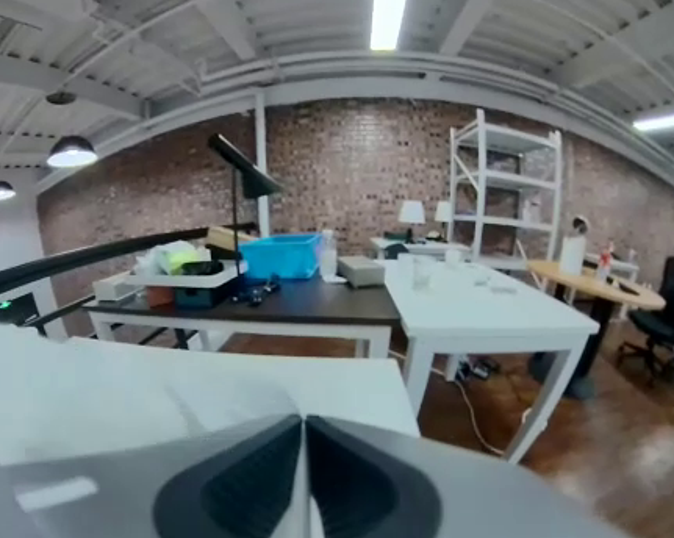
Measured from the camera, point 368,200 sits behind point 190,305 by 2.038 metres.
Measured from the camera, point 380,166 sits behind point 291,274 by 1.672 metres.
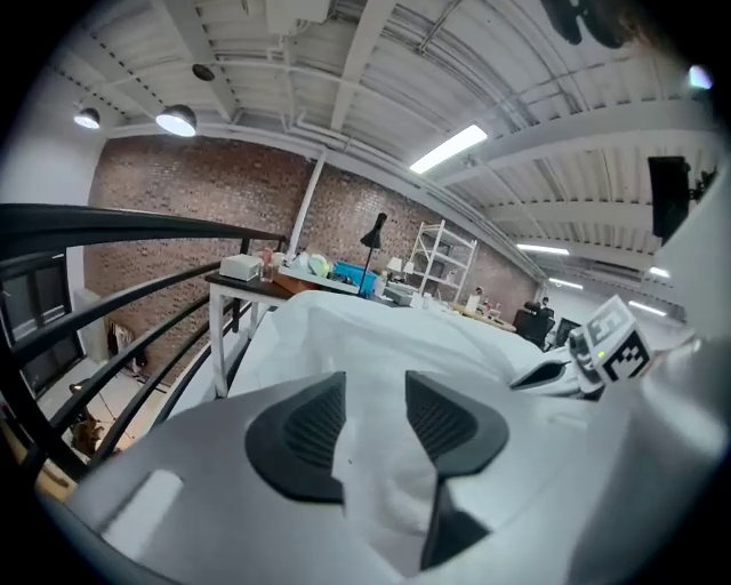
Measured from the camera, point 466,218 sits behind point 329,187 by 0.907 metres.
